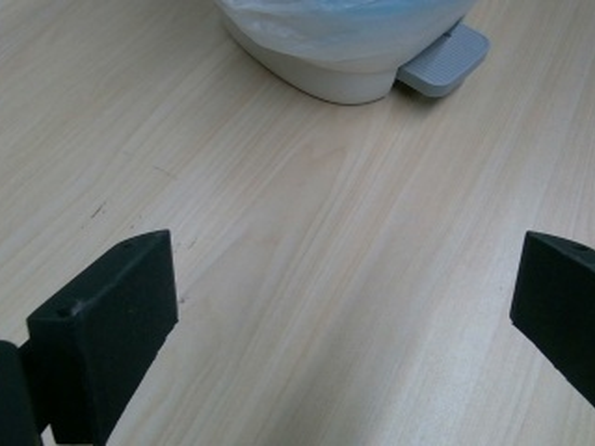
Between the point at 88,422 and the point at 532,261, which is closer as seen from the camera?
the point at 88,422

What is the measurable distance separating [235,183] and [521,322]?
0.195 m

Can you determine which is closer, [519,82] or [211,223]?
[211,223]

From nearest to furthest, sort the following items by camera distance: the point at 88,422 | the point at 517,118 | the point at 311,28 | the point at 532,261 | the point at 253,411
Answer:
the point at 88,422 < the point at 532,261 < the point at 253,411 < the point at 311,28 < the point at 517,118

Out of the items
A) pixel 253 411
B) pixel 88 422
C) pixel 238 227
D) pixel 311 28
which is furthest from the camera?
pixel 238 227

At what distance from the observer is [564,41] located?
1.053 feet

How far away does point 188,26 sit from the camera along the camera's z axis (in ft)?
1.079

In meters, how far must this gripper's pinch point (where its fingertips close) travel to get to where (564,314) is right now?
0.053

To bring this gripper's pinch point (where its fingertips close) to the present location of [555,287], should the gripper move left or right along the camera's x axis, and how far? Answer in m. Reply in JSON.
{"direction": "right", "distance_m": 0.041}

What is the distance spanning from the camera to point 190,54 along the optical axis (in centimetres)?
31.3

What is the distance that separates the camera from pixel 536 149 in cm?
27.0

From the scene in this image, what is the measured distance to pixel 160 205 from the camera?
251 millimetres

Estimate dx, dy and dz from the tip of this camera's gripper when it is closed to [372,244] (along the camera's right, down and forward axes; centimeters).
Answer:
(3.2, 0.6, 12.7)

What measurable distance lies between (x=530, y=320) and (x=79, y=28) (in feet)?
1.238

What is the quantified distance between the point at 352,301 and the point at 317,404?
0.056m

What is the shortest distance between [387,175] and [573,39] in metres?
0.214

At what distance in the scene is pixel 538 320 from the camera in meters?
0.089

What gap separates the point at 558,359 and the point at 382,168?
0.192 metres

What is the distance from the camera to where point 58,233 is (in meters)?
0.243

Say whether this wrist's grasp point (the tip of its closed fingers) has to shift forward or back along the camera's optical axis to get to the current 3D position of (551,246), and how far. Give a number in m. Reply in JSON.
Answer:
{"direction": "back", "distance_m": 0.028}

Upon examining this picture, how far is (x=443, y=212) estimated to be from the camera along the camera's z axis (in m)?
0.248

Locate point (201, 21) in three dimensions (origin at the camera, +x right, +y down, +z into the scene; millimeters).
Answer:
(-79, -167, 332)

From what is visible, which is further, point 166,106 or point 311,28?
point 166,106

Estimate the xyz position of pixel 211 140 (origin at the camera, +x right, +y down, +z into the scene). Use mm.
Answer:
(-58, -56, 274)

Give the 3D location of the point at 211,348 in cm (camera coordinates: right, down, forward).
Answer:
(-4.5, 6.6, 21.1)

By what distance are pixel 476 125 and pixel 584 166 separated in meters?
0.075

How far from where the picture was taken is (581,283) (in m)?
0.077
